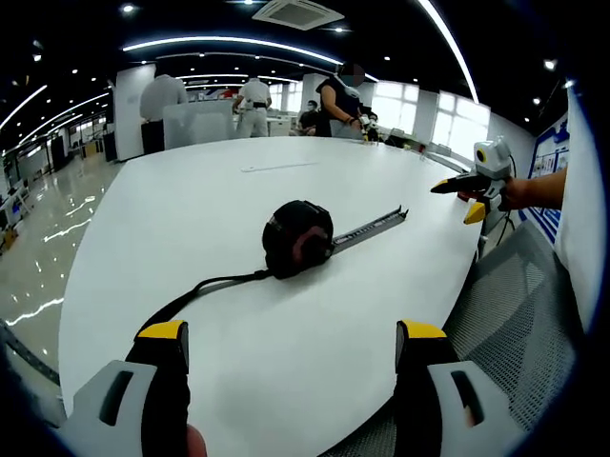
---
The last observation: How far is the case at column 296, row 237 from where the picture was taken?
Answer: 0.207 m or so.
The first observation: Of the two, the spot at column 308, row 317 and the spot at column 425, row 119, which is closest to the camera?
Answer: The spot at column 308, row 317 sits closer.
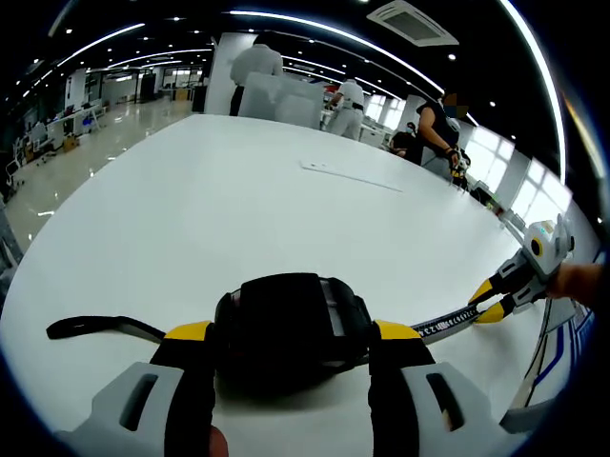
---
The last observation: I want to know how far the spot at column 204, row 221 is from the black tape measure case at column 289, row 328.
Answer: About 0.195 m.
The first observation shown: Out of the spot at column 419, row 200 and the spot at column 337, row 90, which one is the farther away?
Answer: The spot at column 337, row 90 is further.
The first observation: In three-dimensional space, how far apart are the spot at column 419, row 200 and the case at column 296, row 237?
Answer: Looks like 0.505 m.
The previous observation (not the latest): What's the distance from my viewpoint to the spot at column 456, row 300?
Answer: That's 0.222 m.
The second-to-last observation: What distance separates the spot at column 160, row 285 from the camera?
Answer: I'd estimate 0.200 m.
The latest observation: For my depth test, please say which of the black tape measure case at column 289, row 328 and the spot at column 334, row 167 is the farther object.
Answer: Probably the spot at column 334, row 167.
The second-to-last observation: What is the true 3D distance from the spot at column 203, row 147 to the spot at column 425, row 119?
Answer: About 5.939 m, straight-line.
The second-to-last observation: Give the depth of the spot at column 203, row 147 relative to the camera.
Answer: Depth: 0.844 m.
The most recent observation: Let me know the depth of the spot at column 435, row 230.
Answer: It's roughly 0.383 m from the lens.
